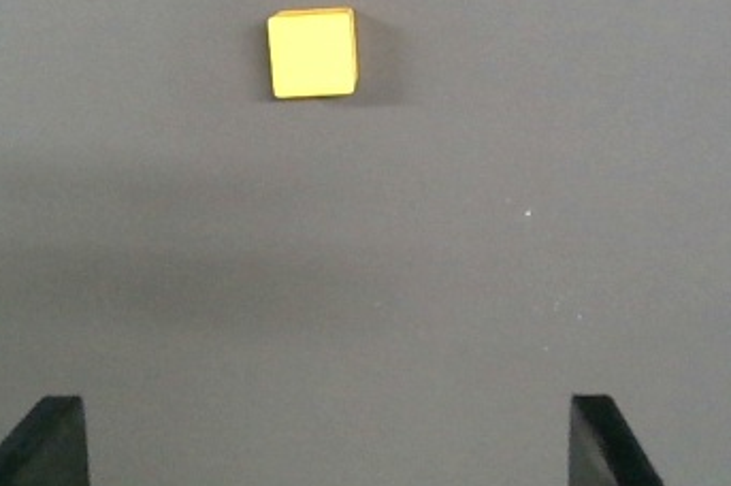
the little yellow block observed depth (cm): 49.4
the little yellow block width across (cm): 5.0
